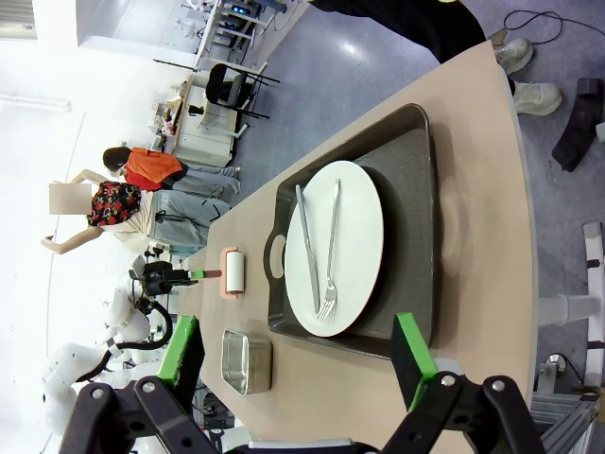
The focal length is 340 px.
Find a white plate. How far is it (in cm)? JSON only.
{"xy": [357, 245], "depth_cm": 45.1}
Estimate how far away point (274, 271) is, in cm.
70.2
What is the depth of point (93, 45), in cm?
331.9
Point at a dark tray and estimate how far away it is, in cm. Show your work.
Location: (393, 150)
Opposite edges: (350, 139), (350, 349)
Span in pixels = 349 − 139 = 210 px
Actual span ≈ 29.7 cm
Distance = focal length × actual span / span in pixels = 340 × 29.7 / 210 = 48.1 cm
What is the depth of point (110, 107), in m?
4.169
